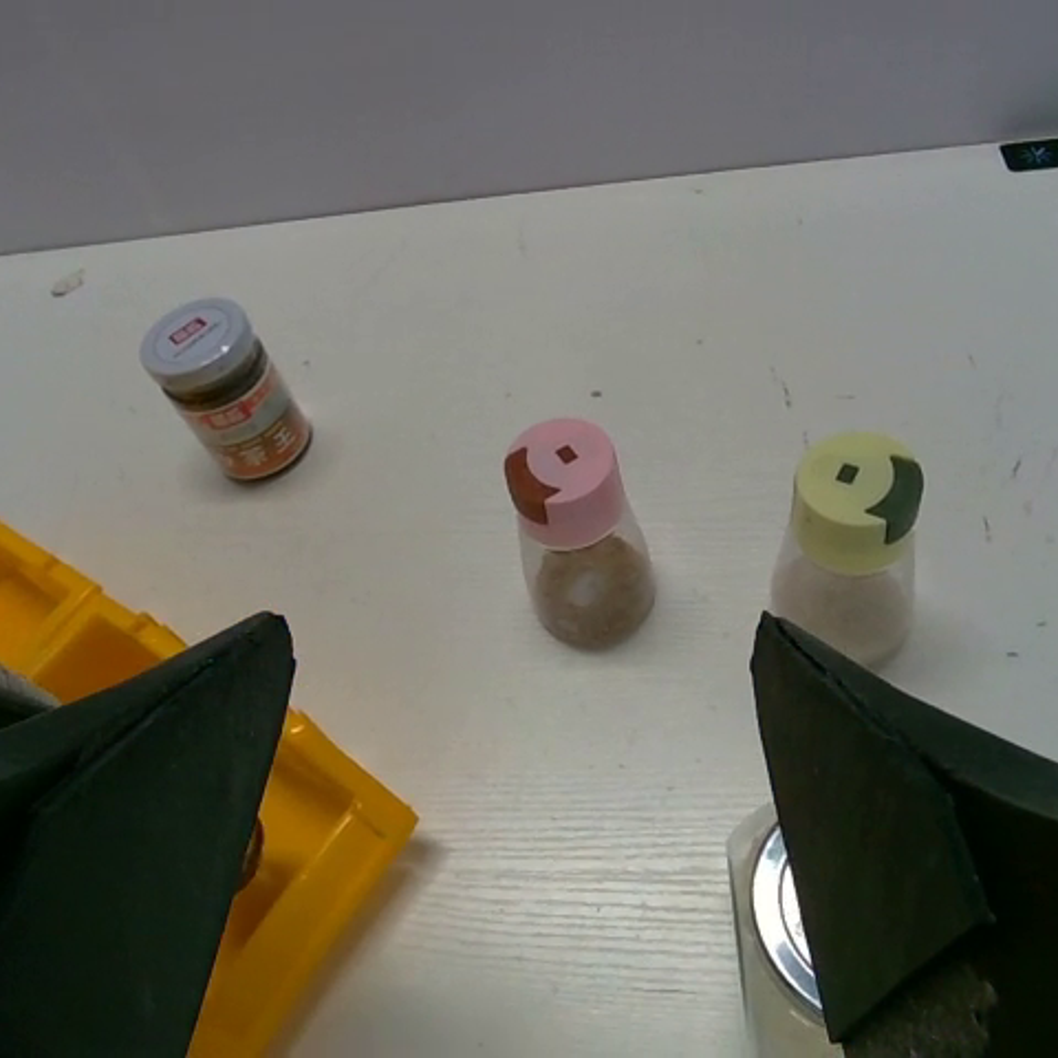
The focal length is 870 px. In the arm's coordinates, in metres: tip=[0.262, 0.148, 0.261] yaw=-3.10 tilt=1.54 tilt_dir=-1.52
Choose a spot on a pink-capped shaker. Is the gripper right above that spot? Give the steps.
Pink-capped shaker: at (587, 563)
Spot straight below the gripper: (663, 953)
Gap right in the picture ≈ -0.017 m
Gap up in the picture ≈ 0.146 m
Picture right, in the arm's axes = (cos(yaw), sin(yaw)) = (cos(-3.10), sin(-3.10)) = (-0.999, -0.042)
Picture up, in the arm's axes = (-sin(yaw), cos(yaw)) = (0.042, -0.999)
Move = gap right × picture right + gap up × picture up = -0.017 × (-0.999, -0.042) + 0.146 × (0.042, -0.999) = (0.023, -0.145) m
New position = tip + move = (0.262, 0.148) + (0.023, -0.145) = (0.285, 0.003) m
Length of the move = √(0.023² + (-0.145)²) = 0.147 m
Lined up (within 0.02 m)? 0.147 ≥ 0.02, so no
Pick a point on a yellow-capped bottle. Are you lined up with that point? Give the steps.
Yellow-capped bottle: at (843, 583)
Spot straight below the gripper: (663, 953)
Gap right in the picture ≈ 0.087 m
Gap up in the picture ≈ 0.120 m
Picture right, in the arm's axes = (cos(yaw), sin(yaw)) = (cos(-3.10), sin(-3.10)) = (-0.999, -0.042)
Picture up, in the arm's axes = (-sin(yaw), cos(yaw)) = (0.042, -0.999)
Move = gap right × picture right + gap up × picture up = 0.087 × (-0.999, -0.042) + 0.120 × (0.042, -0.999) = (-0.082, -0.124) m
New position = tip + move = (0.262, 0.148) + (-0.082, -0.124) = (0.180, 0.024) m
Length of the move = √((-0.082)² + (-0.124)²) = 0.149 m
Lined up (within 0.02 m)? 0.149 ≥ 0.02, so no
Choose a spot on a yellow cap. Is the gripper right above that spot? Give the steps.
Yellow cap: at (856, 483)
Spot straight below the gripper: (663, 953)
Gap right in the picture ≈ 0.093 m
Gap up in the picture ≈ 0.138 m
Picture right, in the arm's axes = (cos(yaw), sin(yaw)) = (cos(-3.10), sin(-3.10)) = (-0.999, -0.042)
Picture up, in the arm's axes = (-sin(yaw), cos(yaw)) = (0.042, -0.999)
Move = gap right × picture right + gap up × picture up = 0.093 × (-0.999, -0.042) + 0.138 × (0.042, -0.999) = (-0.087, -0.142) m
New position = tip + move = (0.262, 0.148) + (-0.087, -0.142) = (0.175, 0.006) m
Length of the move = √((-0.087)² + (-0.142)²) = 0.167 m
Lined up (within 0.02 m)? 0.167 ≥ 0.02, so no
